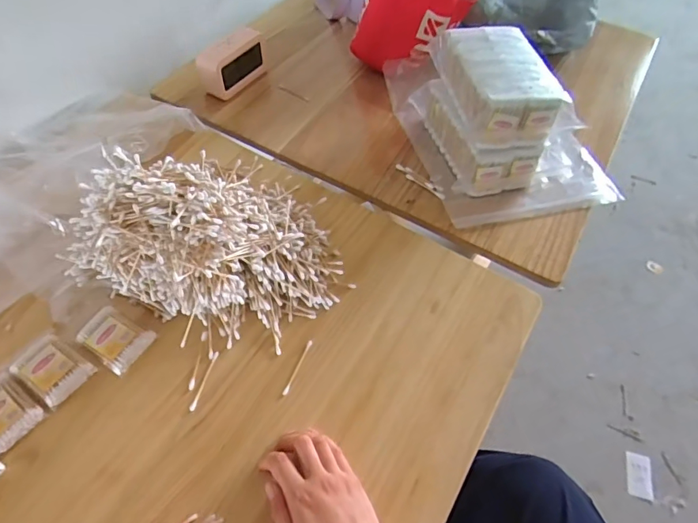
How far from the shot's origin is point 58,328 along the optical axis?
1.846 feet

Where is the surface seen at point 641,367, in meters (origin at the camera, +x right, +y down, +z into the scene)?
(0.777, 0.280, 1.222)

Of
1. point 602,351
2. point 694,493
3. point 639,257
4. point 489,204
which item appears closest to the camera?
point 489,204

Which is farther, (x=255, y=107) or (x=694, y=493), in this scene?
(x=694, y=493)

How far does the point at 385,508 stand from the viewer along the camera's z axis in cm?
46.6

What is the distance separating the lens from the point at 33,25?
698 millimetres

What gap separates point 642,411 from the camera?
1104mm

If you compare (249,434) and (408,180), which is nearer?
(249,434)

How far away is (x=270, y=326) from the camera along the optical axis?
0.572m

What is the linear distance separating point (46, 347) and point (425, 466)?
0.455 meters

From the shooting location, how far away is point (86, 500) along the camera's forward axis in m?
0.470

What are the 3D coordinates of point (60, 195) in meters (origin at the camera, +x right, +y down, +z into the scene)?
(-0.389, -0.089, 0.621)

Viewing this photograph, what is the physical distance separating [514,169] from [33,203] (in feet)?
2.245

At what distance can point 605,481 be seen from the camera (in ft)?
3.378

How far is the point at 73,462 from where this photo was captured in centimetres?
49.0

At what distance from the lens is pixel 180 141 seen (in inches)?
29.91

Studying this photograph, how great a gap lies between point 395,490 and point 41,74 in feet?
2.571

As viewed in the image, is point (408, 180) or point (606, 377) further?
point (606, 377)

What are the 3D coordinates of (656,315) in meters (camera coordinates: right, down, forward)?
(0.873, 0.153, 1.309)

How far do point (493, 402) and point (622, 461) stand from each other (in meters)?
0.736

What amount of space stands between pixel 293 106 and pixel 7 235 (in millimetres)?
493

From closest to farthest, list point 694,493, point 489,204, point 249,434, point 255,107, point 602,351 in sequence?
point 249,434 < point 489,204 < point 255,107 < point 694,493 < point 602,351

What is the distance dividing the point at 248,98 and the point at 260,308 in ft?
1.510
